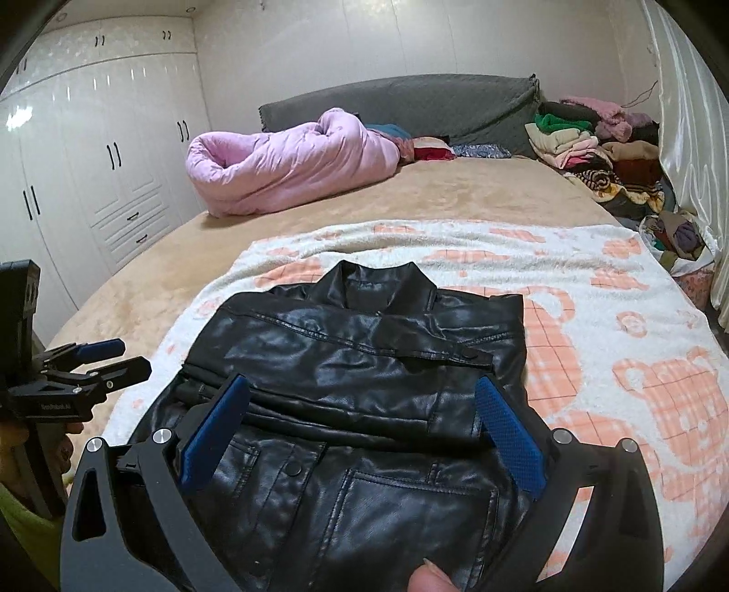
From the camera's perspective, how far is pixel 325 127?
1.104m

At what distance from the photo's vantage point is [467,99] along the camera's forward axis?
143.1 cm

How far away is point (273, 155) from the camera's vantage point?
34.38 inches

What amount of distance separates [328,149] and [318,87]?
144.0 centimetres

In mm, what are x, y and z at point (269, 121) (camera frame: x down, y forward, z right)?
(-1447, 1857, -761)

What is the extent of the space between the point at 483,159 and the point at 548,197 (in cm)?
80.1

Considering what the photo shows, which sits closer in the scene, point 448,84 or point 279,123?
point 448,84

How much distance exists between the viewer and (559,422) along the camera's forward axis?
8.35 inches

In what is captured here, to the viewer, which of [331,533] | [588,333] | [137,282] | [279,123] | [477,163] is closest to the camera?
[331,533]

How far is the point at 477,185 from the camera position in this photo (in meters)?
0.927

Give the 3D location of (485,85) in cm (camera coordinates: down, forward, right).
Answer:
(-144.3, 133.9, 82.2)

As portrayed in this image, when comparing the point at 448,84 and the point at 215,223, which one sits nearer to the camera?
the point at 215,223

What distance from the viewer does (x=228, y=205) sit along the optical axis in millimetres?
1020

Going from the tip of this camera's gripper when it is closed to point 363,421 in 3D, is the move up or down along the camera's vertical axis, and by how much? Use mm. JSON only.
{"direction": "down", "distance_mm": 75}

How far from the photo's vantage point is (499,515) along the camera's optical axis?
150mm

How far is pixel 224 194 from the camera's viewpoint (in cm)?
92.6

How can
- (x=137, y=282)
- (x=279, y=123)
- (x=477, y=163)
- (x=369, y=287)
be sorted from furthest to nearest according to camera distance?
(x=279, y=123) > (x=477, y=163) > (x=137, y=282) > (x=369, y=287)

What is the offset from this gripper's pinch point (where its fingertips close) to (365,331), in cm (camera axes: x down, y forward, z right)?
(0.2, 19.6, 0.2)

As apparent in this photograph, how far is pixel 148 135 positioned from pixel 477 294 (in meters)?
2.622

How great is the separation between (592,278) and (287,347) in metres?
0.517

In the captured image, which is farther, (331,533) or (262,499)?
(262,499)

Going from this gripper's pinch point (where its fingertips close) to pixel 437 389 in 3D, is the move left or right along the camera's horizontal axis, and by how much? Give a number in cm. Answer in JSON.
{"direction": "right", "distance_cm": 6.6}

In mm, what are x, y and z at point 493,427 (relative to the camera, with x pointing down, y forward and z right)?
(51, 93, 51)

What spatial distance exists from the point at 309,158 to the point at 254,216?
31.7cm

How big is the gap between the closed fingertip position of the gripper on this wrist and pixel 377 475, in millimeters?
139

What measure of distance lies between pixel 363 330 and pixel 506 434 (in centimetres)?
25.1

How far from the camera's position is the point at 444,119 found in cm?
154.9
